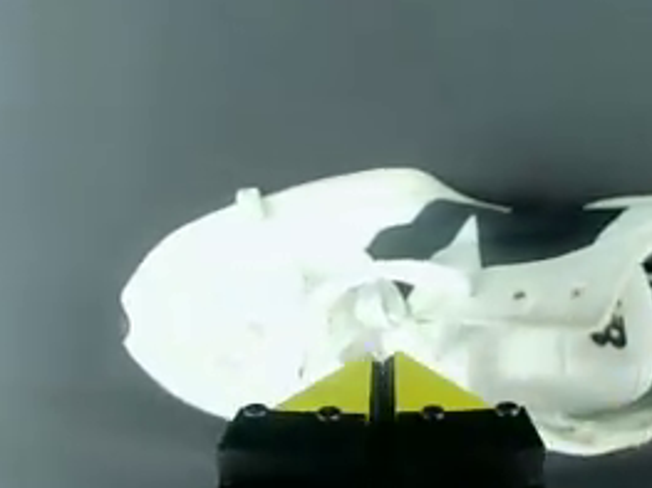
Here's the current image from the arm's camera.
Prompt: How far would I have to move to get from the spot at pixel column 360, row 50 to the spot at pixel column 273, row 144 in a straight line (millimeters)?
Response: 62

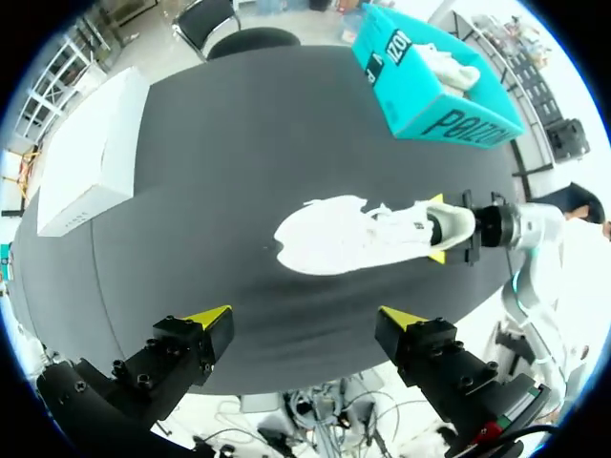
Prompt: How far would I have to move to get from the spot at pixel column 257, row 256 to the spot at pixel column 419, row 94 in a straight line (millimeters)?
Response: 354

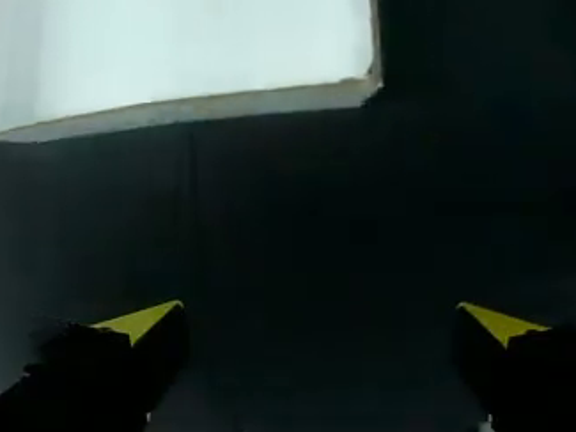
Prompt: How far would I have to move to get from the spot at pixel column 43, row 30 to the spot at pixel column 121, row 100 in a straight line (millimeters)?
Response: 164

